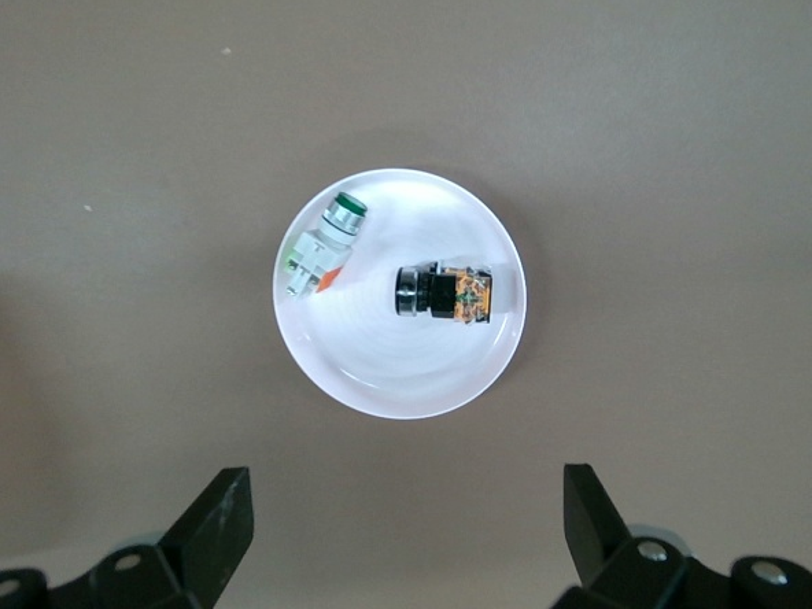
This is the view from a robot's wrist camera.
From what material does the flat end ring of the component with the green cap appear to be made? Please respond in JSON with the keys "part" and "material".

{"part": "ring beside the green cap", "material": "metal"}

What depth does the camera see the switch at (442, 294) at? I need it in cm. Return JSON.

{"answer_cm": 36.7}

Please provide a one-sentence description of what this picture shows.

Viewed from above, a round white plate on a plain greyish-brown surface holds two small electrical components, one mostly white with a green end and one mostly black with an orange section, while two black gripper fingers appear at the lower edge.

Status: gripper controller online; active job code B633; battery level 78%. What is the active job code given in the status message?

B633

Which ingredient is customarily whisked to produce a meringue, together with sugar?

Egg whites

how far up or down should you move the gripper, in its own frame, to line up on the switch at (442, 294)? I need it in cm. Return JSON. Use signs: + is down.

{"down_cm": -2.8}

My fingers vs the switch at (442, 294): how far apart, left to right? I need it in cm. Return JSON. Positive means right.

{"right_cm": 1.3}

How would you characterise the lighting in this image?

Soft, with diffuse shadows

